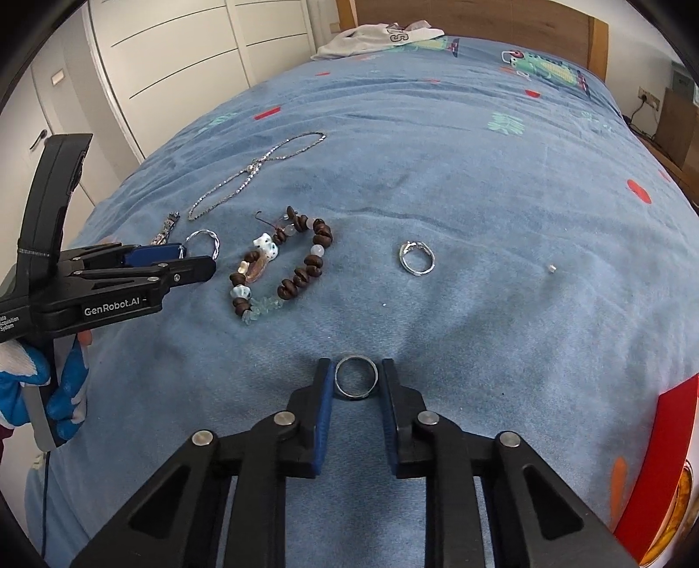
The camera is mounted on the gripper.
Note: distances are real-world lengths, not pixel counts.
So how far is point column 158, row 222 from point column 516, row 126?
431 mm

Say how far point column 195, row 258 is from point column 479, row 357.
178 mm

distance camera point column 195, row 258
158 mm

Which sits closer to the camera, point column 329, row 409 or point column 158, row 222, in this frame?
Point column 329, row 409

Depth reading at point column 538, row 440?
81 mm

